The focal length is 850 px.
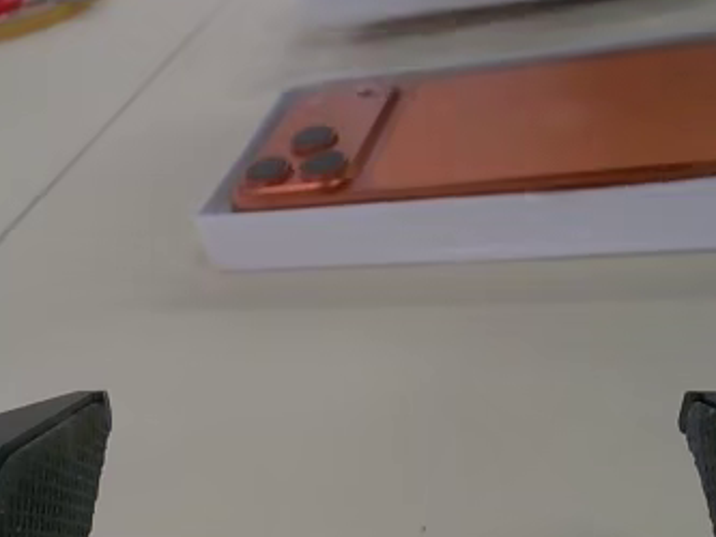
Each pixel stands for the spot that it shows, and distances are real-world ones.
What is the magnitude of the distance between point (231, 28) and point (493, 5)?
15.6 cm

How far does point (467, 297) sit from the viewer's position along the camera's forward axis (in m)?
0.227

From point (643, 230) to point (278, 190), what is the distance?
0.105 meters

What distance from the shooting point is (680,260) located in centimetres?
21.8

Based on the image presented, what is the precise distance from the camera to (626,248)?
0.226 m

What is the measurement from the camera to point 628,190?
217 mm

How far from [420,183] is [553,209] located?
39 millimetres

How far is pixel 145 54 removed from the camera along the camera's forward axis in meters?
0.475

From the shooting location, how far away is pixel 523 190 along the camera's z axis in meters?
0.230

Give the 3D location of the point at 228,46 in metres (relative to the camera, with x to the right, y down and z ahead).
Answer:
(-0.067, -0.114, 0.447)

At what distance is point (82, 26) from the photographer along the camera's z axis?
566 millimetres

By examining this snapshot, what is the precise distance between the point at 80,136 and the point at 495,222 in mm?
239

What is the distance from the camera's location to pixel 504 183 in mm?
235

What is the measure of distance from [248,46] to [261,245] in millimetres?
207

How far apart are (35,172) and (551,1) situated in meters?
0.235

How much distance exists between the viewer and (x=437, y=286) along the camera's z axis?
0.235 meters

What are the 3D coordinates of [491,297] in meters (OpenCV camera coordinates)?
(0.035, 0.008, 0.225)

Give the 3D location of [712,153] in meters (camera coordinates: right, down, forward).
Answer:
(0.088, -0.028, 0.218)
